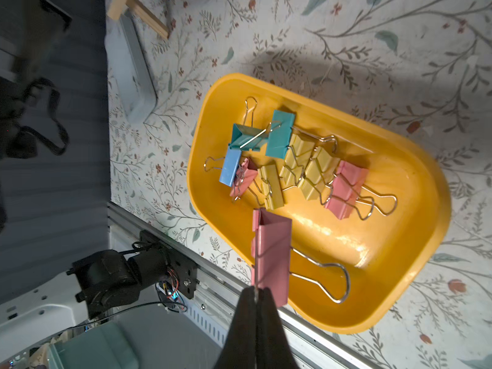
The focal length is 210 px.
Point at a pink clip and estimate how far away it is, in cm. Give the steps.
Position in the image: (350, 177)
Opposite edges: (335, 215), (354, 165)
Size in the image = √((354 − 335)² + (215 − 165)²) = 53 px
Actual size ≈ 5.0 cm
Depth = focal length × actual size ÷ size in the image = 210 × 5.0 ÷ 53 = 19.8 cm
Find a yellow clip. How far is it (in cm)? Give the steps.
Position in the image: (321, 165)
Opposite edges: (306, 169), (330, 180)
Size in the image = √((330 − 306)² + (180 − 169)²) = 26 px
Actual size ≈ 2.7 cm
Depth = focal length × actual size ÷ size in the image = 210 × 2.7 ÷ 26 = 21.8 cm
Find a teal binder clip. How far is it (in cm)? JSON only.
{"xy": [280, 132], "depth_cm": 23.9}
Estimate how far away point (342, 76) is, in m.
0.213
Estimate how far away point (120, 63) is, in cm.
42.0
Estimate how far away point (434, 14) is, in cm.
16.8
